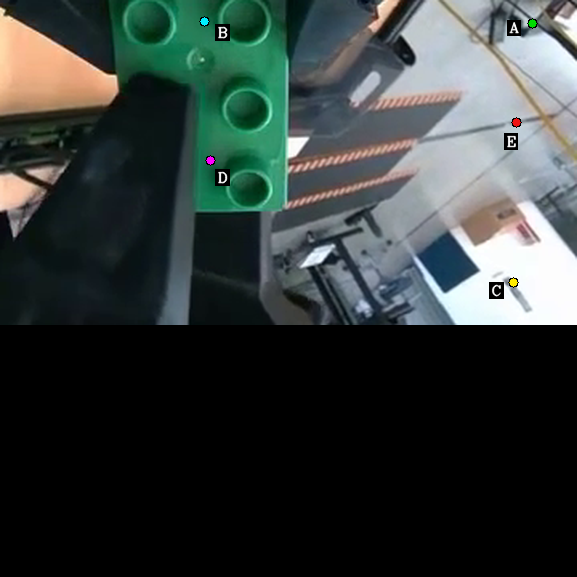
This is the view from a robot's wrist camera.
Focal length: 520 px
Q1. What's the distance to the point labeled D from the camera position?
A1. 0.10 metres

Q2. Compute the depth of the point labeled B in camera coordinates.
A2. 0.08 metres

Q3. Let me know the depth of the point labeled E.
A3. 4.56 metres

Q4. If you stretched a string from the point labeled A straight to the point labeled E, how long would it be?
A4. 1.90 metres

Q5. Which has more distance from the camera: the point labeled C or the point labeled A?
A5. the point labeled C

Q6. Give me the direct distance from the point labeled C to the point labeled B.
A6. 6.45 metres

